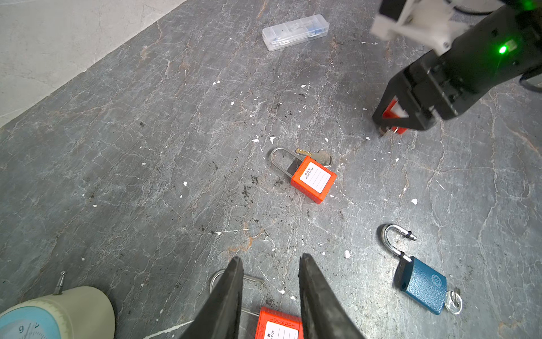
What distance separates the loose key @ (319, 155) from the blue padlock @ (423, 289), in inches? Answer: Between the loose key @ (319, 155) and the blue padlock @ (423, 289), the distance is 7in.
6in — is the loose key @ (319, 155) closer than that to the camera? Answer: No
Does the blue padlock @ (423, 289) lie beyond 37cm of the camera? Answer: No
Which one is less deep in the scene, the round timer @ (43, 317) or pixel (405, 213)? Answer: Of the round timer @ (43, 317) and pixel (405, 213), the camera is closer to the round timer @ (43, 317).
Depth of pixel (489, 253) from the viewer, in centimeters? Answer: Pixel (489, 253) is at a depth of 22cm.
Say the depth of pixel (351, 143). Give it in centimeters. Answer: Pixel (351, 143) sits 28cm from the camera.
